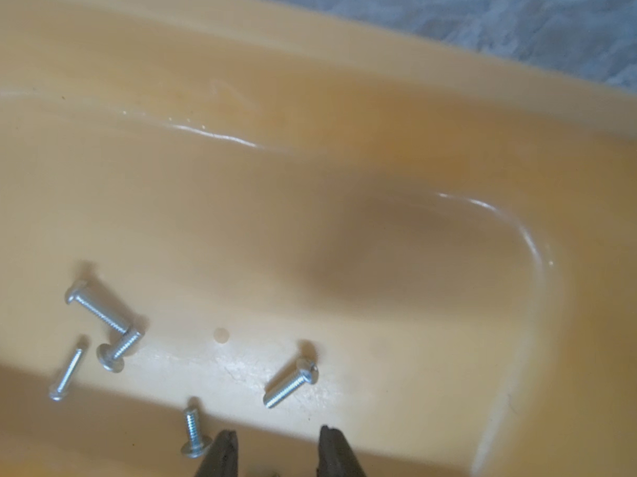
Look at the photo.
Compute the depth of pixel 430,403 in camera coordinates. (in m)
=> 0.139 m
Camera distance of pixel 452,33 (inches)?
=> 4.6 in
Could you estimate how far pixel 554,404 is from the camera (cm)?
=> 12.4 cm
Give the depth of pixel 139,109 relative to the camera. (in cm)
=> 10.8 cm
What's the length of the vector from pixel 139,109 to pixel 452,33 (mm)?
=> 101 mm
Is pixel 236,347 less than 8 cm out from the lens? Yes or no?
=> no
